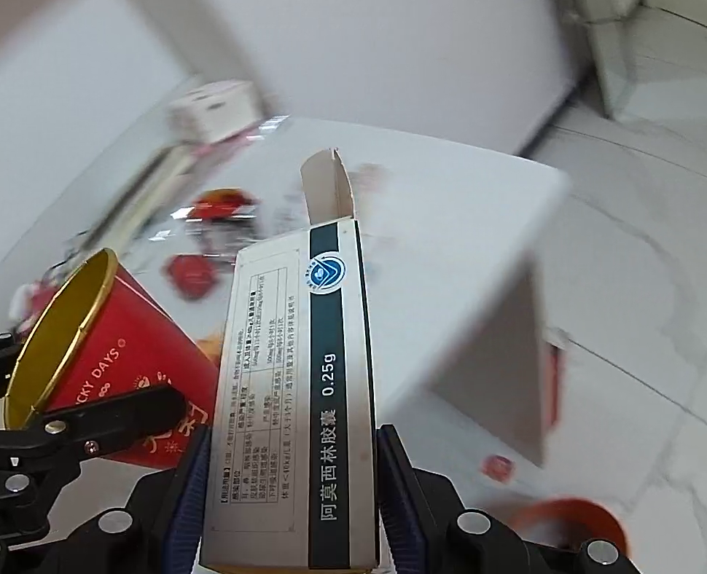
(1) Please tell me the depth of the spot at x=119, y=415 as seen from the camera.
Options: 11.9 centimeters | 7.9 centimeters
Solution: 11.9 centimeters
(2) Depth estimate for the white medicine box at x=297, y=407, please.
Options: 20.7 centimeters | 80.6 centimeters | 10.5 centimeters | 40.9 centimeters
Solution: 10.5 centimeters
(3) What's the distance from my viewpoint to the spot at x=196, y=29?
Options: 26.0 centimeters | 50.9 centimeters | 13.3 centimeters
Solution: 50.9 centimeters
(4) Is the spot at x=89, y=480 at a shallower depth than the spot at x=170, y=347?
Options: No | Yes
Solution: No
